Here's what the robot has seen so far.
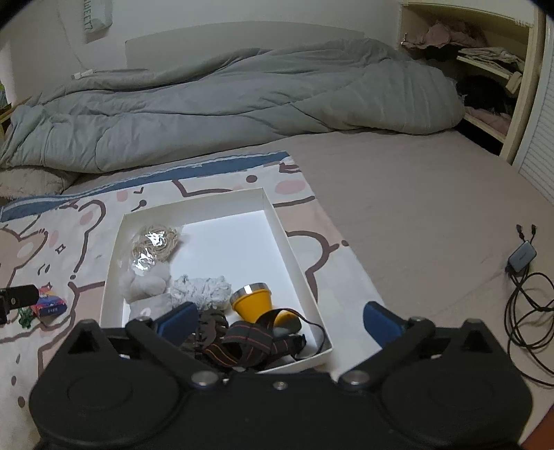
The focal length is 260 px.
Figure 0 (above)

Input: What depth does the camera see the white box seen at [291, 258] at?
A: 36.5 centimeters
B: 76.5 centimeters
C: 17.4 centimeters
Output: A
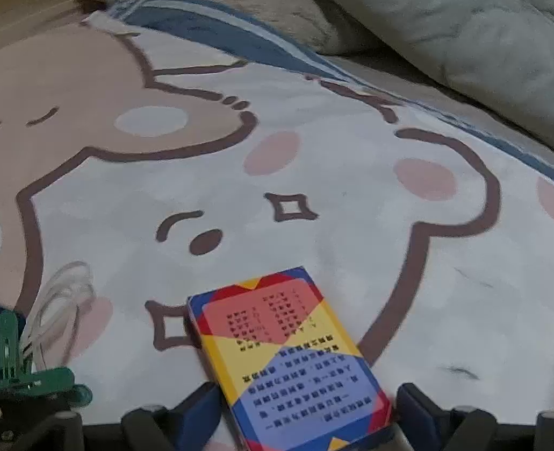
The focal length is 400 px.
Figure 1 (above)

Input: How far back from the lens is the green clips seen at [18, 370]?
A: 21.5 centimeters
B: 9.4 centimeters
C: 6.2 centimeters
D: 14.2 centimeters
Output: D
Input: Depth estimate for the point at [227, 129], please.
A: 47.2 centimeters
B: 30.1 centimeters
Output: B
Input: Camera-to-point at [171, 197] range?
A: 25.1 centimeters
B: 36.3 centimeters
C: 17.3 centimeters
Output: A
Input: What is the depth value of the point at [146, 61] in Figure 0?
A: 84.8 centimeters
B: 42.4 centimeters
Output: A
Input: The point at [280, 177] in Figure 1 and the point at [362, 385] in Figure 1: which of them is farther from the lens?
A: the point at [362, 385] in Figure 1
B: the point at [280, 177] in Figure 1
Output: B
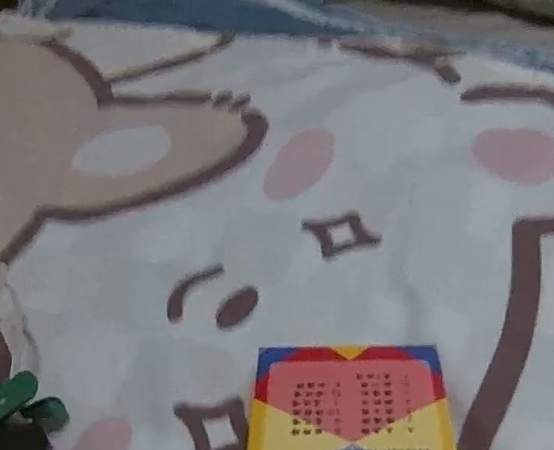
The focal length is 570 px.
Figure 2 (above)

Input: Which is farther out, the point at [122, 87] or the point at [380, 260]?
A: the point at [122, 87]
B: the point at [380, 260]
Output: A
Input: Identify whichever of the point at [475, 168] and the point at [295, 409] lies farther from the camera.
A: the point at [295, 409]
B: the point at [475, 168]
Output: B
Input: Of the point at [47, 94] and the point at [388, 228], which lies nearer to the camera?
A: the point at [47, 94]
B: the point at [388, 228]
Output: B
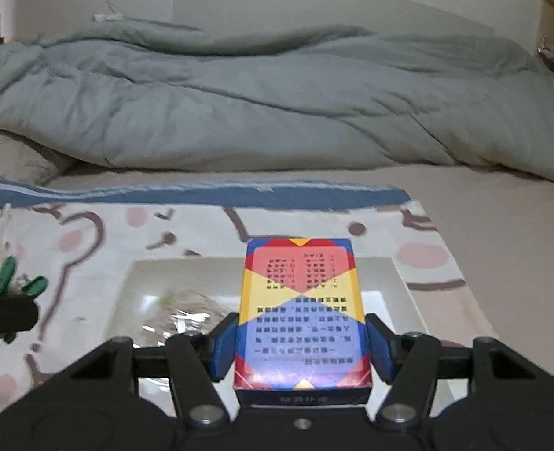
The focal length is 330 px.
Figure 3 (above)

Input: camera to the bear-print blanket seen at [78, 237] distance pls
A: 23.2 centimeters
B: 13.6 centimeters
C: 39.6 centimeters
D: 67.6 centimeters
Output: C
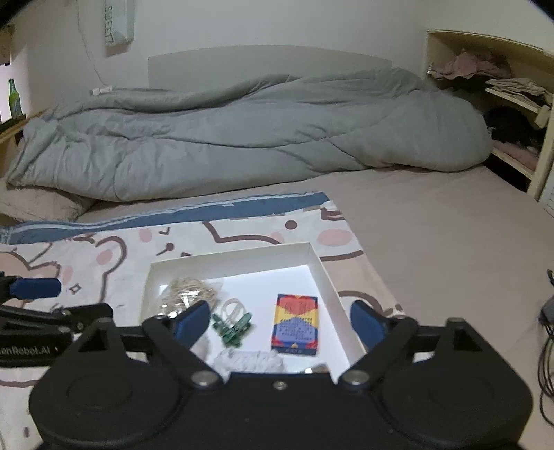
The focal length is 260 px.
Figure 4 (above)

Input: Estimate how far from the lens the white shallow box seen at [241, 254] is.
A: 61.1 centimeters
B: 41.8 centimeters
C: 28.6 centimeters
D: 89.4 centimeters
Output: B
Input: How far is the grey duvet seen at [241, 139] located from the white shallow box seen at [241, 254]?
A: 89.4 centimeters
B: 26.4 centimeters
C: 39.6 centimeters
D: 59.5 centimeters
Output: C
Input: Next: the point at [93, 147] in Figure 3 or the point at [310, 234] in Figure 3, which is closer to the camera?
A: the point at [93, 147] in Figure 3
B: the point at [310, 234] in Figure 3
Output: B
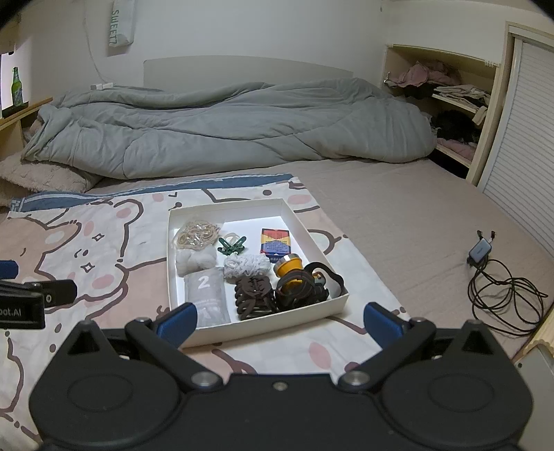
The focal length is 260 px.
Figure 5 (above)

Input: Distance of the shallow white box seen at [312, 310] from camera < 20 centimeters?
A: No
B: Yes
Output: A
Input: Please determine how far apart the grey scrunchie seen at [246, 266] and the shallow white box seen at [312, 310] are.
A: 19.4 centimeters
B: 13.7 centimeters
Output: B
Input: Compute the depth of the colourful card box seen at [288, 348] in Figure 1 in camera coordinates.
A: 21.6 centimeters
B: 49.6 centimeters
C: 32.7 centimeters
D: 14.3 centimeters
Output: D
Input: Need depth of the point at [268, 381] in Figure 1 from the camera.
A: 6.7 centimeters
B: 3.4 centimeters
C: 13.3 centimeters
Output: C
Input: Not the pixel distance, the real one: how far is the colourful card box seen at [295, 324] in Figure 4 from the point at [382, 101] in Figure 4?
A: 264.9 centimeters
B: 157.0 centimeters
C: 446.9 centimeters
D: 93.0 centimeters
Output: D
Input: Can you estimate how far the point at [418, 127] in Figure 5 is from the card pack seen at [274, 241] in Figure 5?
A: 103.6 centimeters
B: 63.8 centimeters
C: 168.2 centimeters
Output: A
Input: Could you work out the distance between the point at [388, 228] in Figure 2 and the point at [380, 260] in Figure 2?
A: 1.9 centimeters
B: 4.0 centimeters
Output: A
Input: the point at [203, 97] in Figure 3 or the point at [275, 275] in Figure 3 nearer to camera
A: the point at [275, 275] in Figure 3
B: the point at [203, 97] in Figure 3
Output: A
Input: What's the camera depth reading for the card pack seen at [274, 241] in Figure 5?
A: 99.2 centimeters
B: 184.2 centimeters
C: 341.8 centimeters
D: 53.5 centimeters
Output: D
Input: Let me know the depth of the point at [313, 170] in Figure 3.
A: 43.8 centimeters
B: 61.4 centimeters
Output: B
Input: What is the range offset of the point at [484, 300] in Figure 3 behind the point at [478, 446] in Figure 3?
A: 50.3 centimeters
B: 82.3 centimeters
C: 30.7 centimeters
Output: C
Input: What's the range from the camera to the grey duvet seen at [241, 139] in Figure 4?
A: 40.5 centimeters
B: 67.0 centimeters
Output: B
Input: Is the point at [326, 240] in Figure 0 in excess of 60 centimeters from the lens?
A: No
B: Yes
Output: A
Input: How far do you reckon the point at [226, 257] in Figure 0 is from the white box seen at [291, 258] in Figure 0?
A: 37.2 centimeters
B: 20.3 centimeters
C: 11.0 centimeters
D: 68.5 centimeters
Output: C
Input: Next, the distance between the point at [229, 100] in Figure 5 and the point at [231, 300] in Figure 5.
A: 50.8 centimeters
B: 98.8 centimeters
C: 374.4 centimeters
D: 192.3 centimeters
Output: B
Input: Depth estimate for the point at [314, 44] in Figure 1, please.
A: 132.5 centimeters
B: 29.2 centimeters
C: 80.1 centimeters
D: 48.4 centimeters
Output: D
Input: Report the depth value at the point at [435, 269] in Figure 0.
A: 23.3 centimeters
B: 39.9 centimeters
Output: B
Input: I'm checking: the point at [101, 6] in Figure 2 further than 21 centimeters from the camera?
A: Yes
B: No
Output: A
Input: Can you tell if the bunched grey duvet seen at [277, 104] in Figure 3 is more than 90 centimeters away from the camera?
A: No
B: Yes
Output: A
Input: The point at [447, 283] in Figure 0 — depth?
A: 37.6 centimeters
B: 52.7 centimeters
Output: A
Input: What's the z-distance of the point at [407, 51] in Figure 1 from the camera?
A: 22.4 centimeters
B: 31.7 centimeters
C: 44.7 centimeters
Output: C
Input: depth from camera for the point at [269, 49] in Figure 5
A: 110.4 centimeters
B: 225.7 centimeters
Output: A
